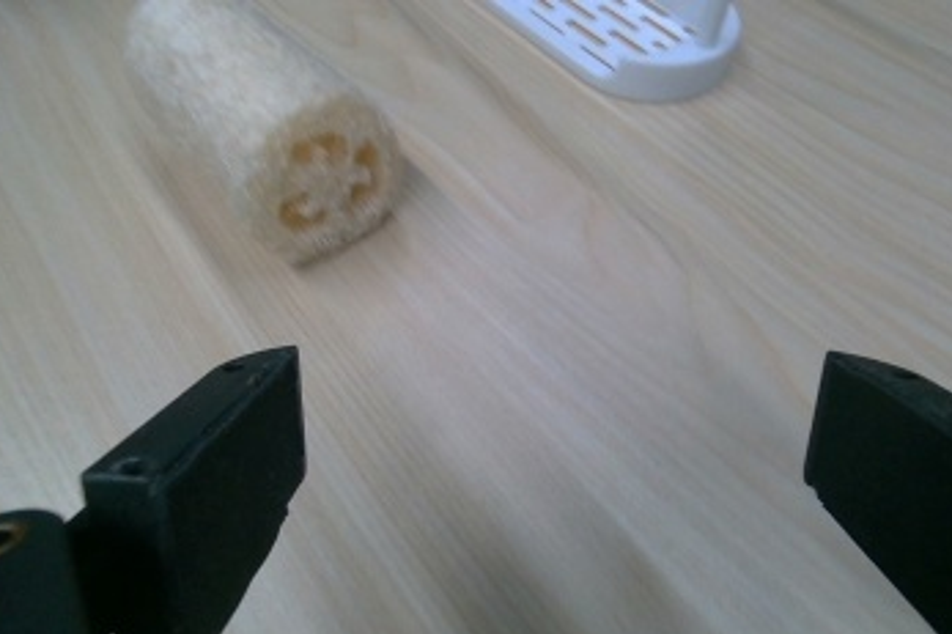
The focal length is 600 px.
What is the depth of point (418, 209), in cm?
19.1
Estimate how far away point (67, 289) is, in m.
0.173
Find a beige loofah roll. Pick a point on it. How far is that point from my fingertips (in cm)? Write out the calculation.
Where the fingertips would meet: pixel (542, 364), depth ≈ 11.2 cm
Beige loofah roll: pixel (248, 102), depth ≈ 14.6 cm
Ahead = object depth − fingertip depth = 14.6 − 11.2 = 3.4 cm
Right of the fingertips ≈ -7.0 cm
Down from the fingertips ≈ -6.2 cm
Distance = √(ahead² + right² + down²) = √(3.4² + (-7.0)² + (-6.2)²) = 9.9 cm
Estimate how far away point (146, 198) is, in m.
0.192
